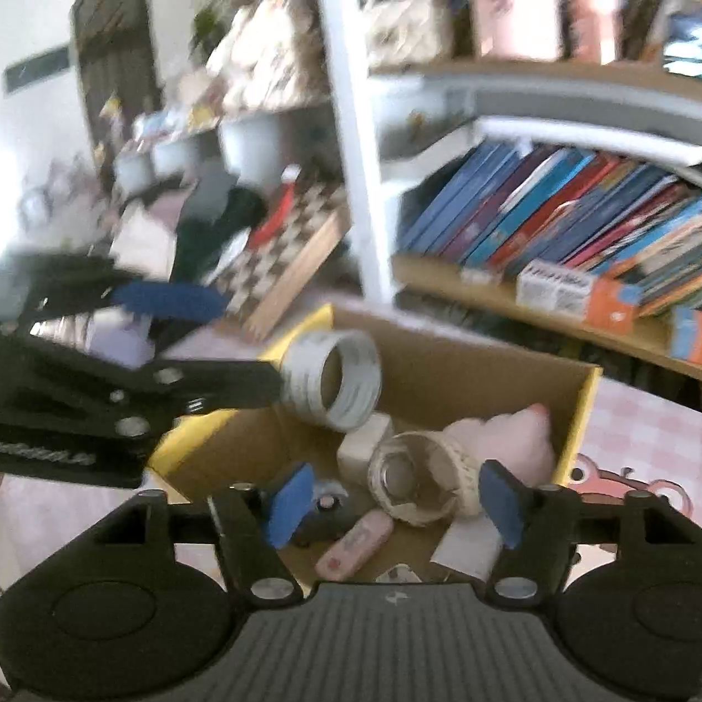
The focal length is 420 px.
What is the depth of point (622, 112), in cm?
43.0
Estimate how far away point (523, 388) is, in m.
0.303
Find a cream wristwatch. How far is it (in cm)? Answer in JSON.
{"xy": [418, 478], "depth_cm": 34.4}
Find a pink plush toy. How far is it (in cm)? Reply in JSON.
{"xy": [512, 439], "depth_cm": 28.3}
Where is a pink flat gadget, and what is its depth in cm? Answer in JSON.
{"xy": [355, 544], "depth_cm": 28.8}
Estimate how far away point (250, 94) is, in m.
0.439
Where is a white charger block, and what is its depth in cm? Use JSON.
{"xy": [363, 444], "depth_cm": 33.8}
